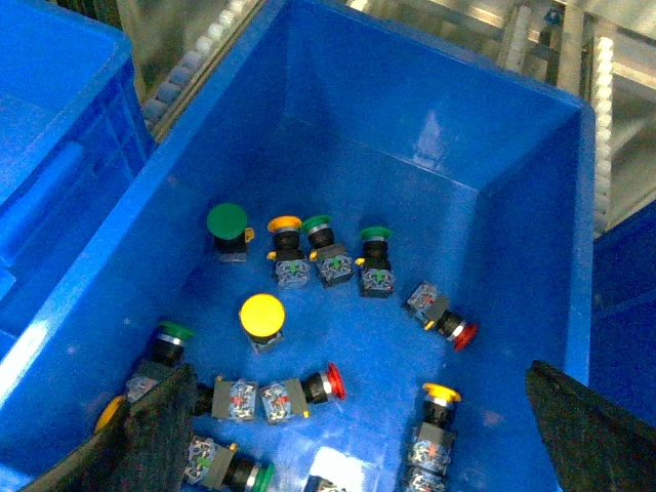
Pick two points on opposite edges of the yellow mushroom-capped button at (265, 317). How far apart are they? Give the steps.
Actual size ≈ 3.8 cm
Opposite edges: (244, 331), (284, 306)
Size in the image = √((284 − 244)² + (331 − 306)²) = 47 px
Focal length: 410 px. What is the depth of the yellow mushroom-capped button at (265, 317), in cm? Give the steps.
Depth = focal length × actual size ÷ size in the image = 410 × 3.8 ÷ 47 = 33.1 cm
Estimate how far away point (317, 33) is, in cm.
42.6
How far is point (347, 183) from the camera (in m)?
0.493
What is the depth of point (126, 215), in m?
0.248
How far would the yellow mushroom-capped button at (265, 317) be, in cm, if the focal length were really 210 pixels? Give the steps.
Depth = focal length × actual size ÷ size in the image = 210 × 3.8 ÷ 47 = 17.0 cm
